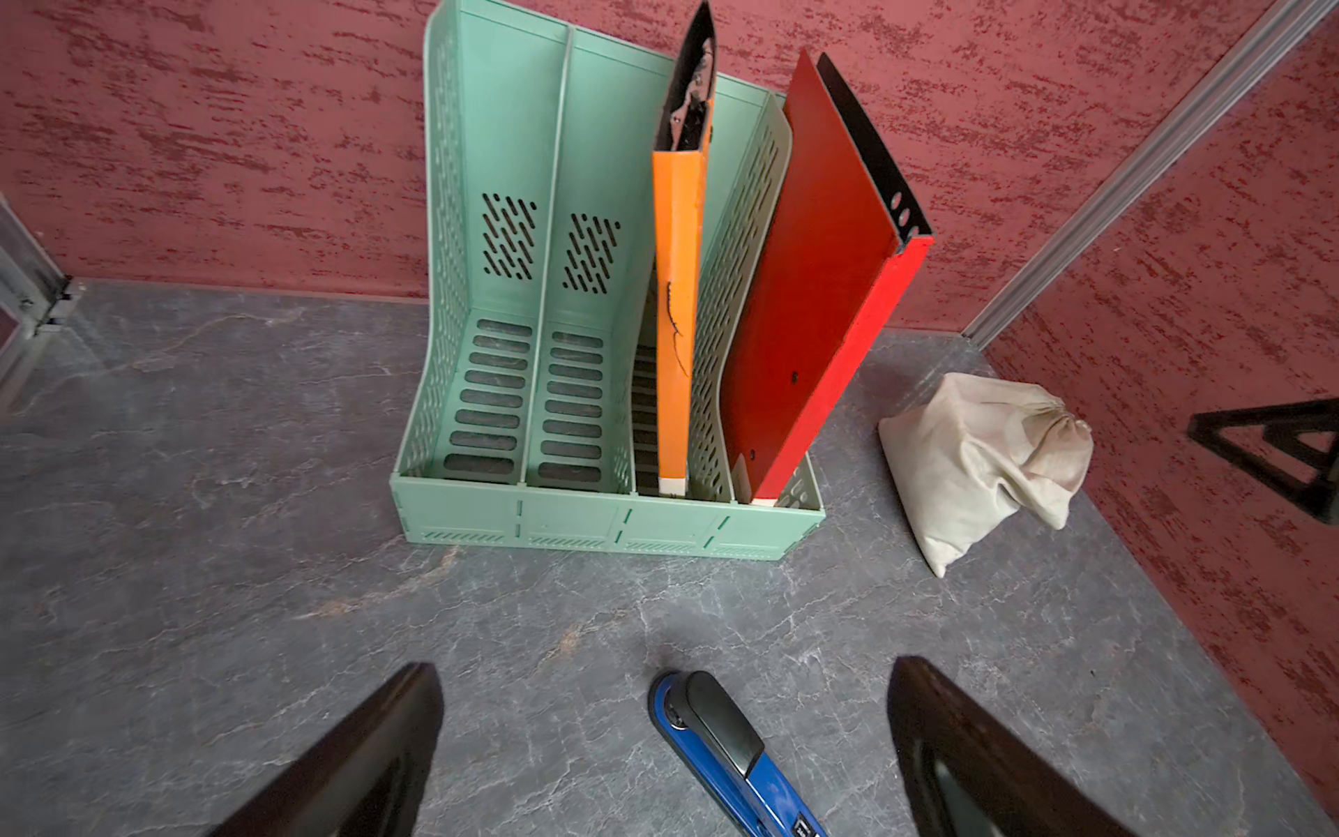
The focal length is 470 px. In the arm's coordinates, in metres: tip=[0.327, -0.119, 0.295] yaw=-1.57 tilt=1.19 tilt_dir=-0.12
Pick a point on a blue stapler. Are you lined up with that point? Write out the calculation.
Blue stapler: at (699, 719)
Spot straight below the gripper: (543, 789)
Gap right in the image ≈ 0.088 m
Gap up in the image ≈ 0.032 m
Image right, in the arm's axes = (cos(yaw), sin(yaw)) = (cos(-1.57), sin(-1.57)) = (0.001, -1.000)
Image up, in the arm's axes = (-sin(yaw), cos(yaw)) = (1.000, 0.001)
Move = gap right × image right + gap up × image up = 0.088 × (0.001, -1.000) + 0.032 × (1.000, 0.001) = (0.032, -0.088) m
New position = tip + move = (0.327, -0.119) + (0.032, -0.088) = (0.359, -0.207) m
Distance to move = √(0.032² + (-0.088)²) = 0.094 m
Lined up (within 0.02 m)? 0.094 ≥ 0.02, so no
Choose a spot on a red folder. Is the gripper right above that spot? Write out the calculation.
Red folder: at (848, 239)
Spot straight below the gripper: (543, 789)
Gap right in the image ≈ 0.098 m
Gap up in the image ≈ 0.198 m
Image right, in the arm's axes = (cos(yaw), sin(yaw)) = (cos(-1.57), sin(-1.57)) = (0.001, -1.000)
Image up, in the arm's axes = (-sin(yaw), cos(yaw)) = (1.000, 0.001)
Move = gap right × image right + gap up × image up = 0.098 × (0.001, -1.000) + 0.198 × (1.000, 0.001) = (0.198, -0.098) m
New position = tip + move = (0.327, -0.119) + (0.198, -0.098) = (0.525, -0.217) m
Distance to move = √(0.198² + (-0.098)²) = 0.221 m
Lined up (within 0.02 m)? 0.221 ≥ 0.02, so no
